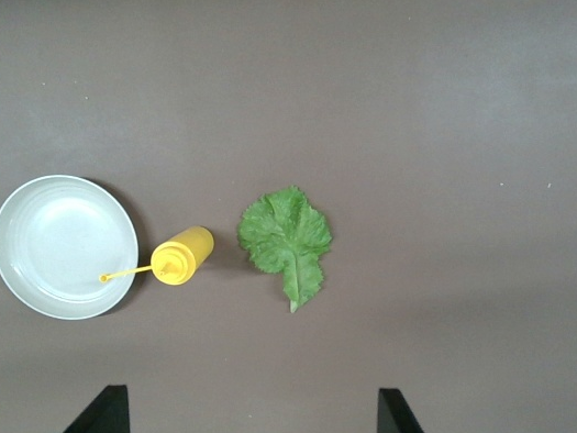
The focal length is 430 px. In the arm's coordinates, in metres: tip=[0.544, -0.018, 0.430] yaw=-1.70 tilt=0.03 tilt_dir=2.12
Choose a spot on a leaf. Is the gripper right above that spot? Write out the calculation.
Leaf: pixel (286, 235)
Spot straight below the gripper: (280, 247)
Error right in the picture ≈ 0.008 m
Error up in the picture ≈ 0.015 m
Picture right, in the arm's axes = (cos(yaw), sin(yaw)) = (cos(-1.70), sin(-1.70)) = (-0.129, -0.992)
Picture up, in the arm's axes = (-sin(yaw), cos(yaw)) = (0.992, -0.129)
Move = error right × picture right + error up × picture up = 0.008 × (-0.129, -0.992) + 0.015 × (0.992, -0.129) = (0.014, -0.010) m
Goal = tip + move = (0.544, -0.018) + (0.014, -0.010) = (0.558, -0.028) m
Distance to move = √(0.014² + (-0.010)²) = 0.017 m
Lined up (within 0.02 m)? 0.017 < 0.02, so yes
